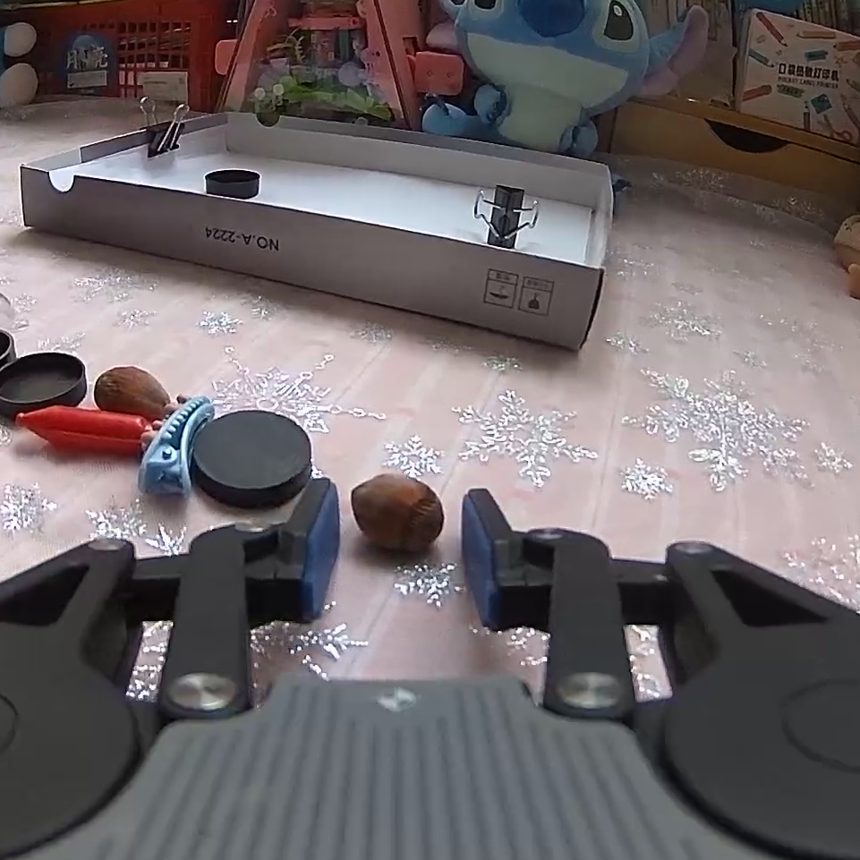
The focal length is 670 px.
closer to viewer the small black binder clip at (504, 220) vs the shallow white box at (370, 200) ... small black binder clip
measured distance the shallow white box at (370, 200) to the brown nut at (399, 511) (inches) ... 11.3
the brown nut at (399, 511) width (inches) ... 0.9
